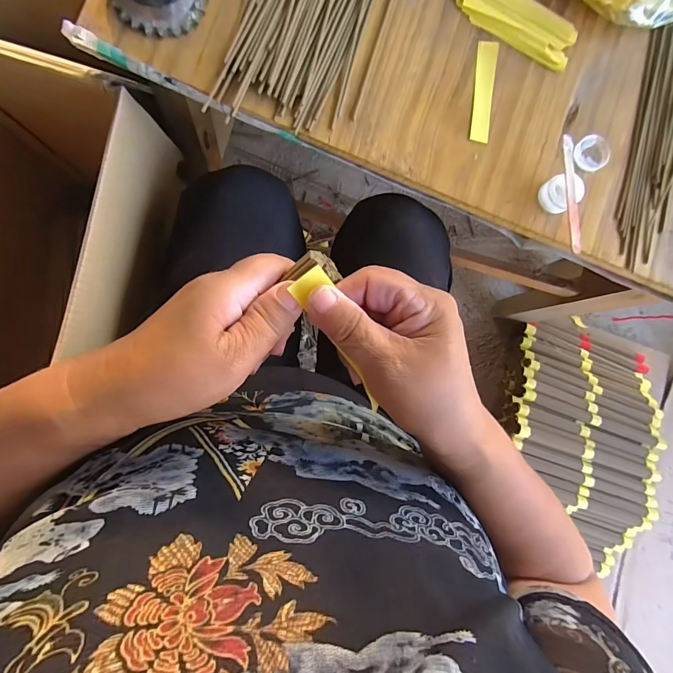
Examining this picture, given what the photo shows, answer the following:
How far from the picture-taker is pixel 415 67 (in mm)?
384

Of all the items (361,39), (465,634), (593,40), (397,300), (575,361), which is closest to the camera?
(465,634)

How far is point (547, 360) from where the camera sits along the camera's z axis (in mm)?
751

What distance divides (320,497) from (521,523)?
141 mm

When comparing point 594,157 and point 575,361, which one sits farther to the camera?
point 575,361

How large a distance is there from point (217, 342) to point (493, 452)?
0.521 feet

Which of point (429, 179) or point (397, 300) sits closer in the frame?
point (397, 300)

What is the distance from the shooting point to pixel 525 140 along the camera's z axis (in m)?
0.40

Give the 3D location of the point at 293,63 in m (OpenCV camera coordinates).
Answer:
(-0.043, -0.273, 0.360)

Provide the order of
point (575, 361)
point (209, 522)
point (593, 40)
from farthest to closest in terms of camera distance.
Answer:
point (575, 361) → point (593, 40) → point (209, 522)

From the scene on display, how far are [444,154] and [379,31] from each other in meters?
0.14

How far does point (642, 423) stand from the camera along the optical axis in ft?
2.40

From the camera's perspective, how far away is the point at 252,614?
0.13m

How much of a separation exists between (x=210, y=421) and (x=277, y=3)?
1.341 ft

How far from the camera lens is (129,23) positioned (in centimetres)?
34.3

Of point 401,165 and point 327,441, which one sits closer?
point 327,441

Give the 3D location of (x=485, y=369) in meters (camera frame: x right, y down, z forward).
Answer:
(0.351, 0.077, 0.852)

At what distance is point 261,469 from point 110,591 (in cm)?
7.6

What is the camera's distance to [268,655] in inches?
4.81

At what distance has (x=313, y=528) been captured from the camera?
16.9 centimetres

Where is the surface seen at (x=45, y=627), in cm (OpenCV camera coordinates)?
(-9.2, 9.2, 11.4)

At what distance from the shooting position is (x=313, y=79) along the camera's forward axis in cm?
36.4

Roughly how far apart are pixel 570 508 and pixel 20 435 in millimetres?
829
